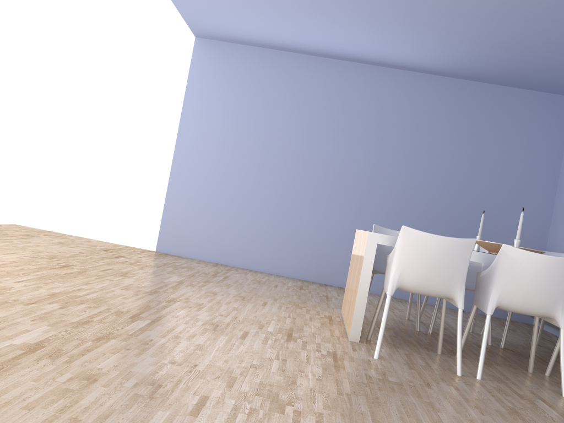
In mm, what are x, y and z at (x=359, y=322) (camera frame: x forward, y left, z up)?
(3158, -504, -717)

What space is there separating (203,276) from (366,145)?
2.54m

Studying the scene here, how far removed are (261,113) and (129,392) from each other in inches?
182

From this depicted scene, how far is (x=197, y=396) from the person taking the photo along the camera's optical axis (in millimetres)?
1821

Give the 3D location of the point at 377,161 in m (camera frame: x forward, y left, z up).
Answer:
(5.86, -1.14, 0.60)

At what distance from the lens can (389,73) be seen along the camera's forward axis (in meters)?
5.86

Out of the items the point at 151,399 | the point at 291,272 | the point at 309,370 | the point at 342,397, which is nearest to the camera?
the point at 151,399

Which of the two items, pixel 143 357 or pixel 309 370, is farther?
pixel 309 370

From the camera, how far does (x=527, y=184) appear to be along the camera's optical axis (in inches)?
225

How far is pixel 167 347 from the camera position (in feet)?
7.67

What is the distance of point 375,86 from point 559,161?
232cm

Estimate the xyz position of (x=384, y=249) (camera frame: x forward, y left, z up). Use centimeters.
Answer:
(438, -92, -34)

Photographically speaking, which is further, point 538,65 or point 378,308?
point 538,65

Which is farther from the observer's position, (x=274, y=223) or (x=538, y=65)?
(x=274, y=223)

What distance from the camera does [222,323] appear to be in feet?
9.84

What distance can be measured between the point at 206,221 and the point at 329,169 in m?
1.63

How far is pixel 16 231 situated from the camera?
5.54 meters

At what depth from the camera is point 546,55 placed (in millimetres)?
4716

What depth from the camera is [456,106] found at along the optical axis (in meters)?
5.80

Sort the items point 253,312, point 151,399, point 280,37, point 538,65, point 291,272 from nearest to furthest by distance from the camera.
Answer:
1. point 151,399
2. point 253,312
3. point 538,65
4. point 280,37
5. point 291,272

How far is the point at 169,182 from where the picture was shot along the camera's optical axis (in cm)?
603

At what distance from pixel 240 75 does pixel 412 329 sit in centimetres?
367

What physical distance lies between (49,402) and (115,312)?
1260 millimetres
